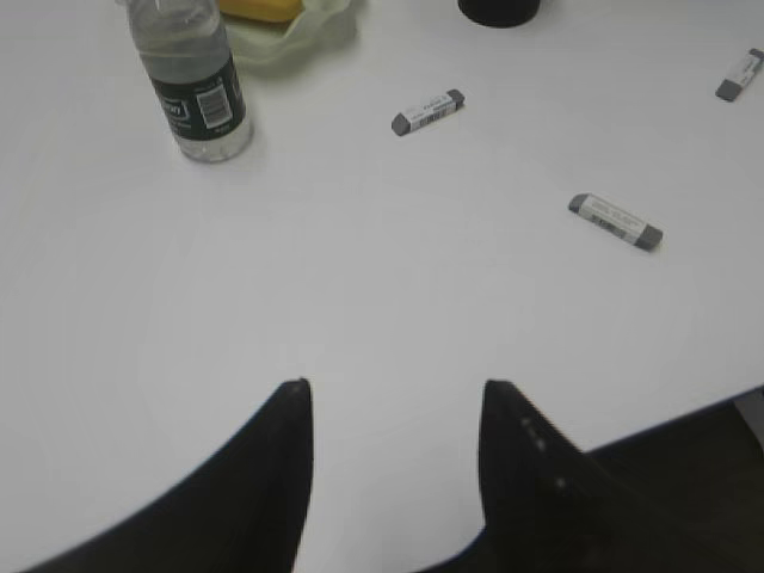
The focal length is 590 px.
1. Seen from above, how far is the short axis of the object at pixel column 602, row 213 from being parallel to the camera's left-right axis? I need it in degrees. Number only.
50
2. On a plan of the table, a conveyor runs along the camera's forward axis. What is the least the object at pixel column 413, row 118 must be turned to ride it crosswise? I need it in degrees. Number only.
33
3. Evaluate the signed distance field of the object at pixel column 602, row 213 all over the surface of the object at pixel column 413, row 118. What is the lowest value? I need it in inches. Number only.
4.9
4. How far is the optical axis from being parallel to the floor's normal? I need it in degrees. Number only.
31
